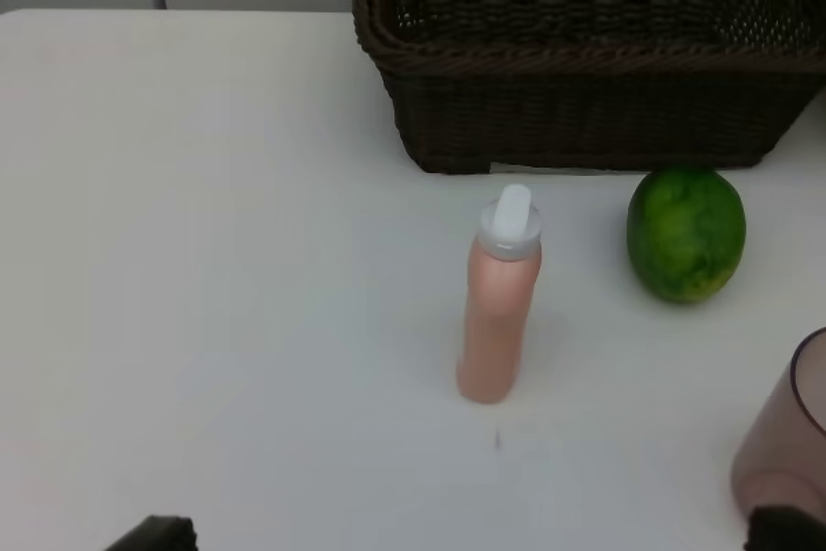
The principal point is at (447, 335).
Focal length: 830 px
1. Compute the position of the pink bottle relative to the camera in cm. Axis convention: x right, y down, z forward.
[2.2, -1.4, 36.7]
